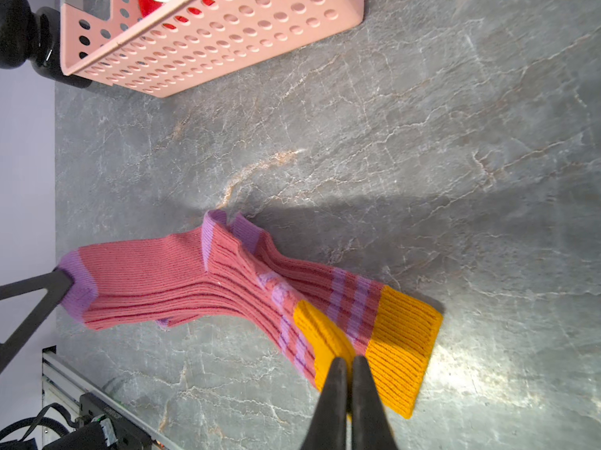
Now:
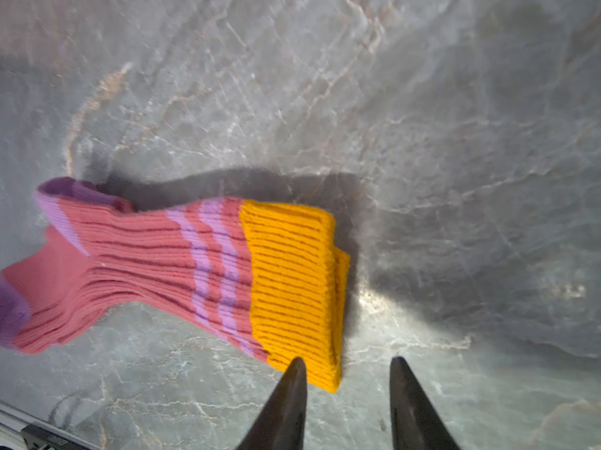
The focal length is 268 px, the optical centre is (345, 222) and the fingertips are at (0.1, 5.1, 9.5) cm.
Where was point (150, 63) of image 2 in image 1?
[319, 153]
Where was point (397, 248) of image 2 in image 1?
[480, 319]
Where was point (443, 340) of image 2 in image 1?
[506, 396]
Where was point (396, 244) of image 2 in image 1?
[480, 316]
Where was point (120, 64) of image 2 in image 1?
[295, 147]
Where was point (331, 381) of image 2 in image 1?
[408, 409]
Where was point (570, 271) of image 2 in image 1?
out of view
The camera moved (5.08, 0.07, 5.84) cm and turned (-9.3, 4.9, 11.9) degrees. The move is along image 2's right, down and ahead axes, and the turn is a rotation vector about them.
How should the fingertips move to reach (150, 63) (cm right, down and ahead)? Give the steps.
Same point in image 1: (319, 153)
Lens distortion: small
With the camera's turn undone = (319, 153) rotated by (9.3, -4.9, -11.9) degrees = (274, 113)
Parallax in x = 274 - 150 = 124 px
Pixels from centre = 274 - 345 = -71 px
Depth = (focal length · move right - pixels from centre · move ahead) / parallax = (268 · 5.08 - (-71) · 5.84) / 124 = (1361.44 - (-414.64)) / 124 = 1776.08 / 124 = 14.3 cm
Right of the camera ≈ -10.4 cm
Down from the camera ≈ -7.9 cm
From the fingertips = (right, down, depth) - fingertips = (-10.4, -7.9, 14.3) - (0.1, 5.1, 9.5) = (-10.5, -13.0, 4.8) cm
Between the fingers? no
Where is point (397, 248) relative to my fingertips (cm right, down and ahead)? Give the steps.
Same point in image 1: (480, 319)
Lens distortion: small
With the camera's turn undone = (480, 319) rotated by (9.3, -4.9, -11.9) degrees = (460, 245)
Parallax in x = 460 - 397 = 63 px
Pixels from centre = 460 - 345 = 115 px
Depth = (focal length · move right - pixels from centre · move ahead) / parallax = (268 · 5.08 - 115 · 5.84) / 63 = (1361.44 - 671.6) / 63 = 689.84 / 63 = 10.9 cm
Right of the camera = (x - centre x) · depth / focal length = (397 - 345) · 10.9 / 268 = 2.1 cm
Down from the camera = (y - centre y) · depth / focal length = (248 - 222) · 10.9 / 268 = 1.1 cm
From the fingertips = (right, down, depth) - fingertips = (2.1, 1.1, 10.9) - (0.1, 5.1, 9.5) = (2.0, -4.0, 1.4) cm
Between the fingers? no
